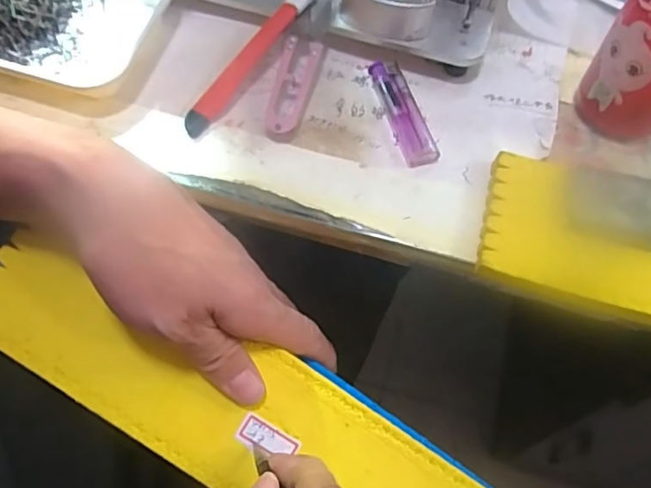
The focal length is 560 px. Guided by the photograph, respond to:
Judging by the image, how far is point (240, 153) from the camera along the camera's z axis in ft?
1.084

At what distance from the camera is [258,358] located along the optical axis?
304 mm

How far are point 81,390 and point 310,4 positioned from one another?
26.3 centimetres

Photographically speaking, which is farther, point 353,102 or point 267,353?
point 353,102

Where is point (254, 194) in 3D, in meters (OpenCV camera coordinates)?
(-0.040, -0.028, 0.317)

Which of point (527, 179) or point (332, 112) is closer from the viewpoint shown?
point (527, 179)

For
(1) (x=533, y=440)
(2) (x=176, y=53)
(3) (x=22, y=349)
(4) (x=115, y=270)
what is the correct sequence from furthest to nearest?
(1) (x=533, y=440) → (2) (x=176, y=53) → (3) (x=22, y=349) → (4) (x=115, y=270)

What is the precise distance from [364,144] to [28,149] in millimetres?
175

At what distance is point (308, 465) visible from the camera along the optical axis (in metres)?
0.253

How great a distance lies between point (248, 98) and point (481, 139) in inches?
5.70

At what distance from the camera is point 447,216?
1.020 ft

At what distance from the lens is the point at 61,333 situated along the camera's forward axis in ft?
0.954

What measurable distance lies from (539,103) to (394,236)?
13.3 centimetres

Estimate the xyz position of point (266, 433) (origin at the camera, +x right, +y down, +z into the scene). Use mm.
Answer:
(-31, 101, 297)

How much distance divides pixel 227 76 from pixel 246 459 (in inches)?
8.73

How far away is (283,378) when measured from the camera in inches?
11.98

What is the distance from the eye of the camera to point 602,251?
0.282 meters

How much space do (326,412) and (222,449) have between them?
0.057 metres

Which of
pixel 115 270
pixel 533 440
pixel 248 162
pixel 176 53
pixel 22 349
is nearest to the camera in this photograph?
pixel 115 270

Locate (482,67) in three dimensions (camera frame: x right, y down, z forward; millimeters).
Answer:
(103, -115, 367)

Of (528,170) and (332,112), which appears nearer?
(528,170)

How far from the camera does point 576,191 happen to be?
0.987ft

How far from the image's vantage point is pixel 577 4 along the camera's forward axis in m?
0.386
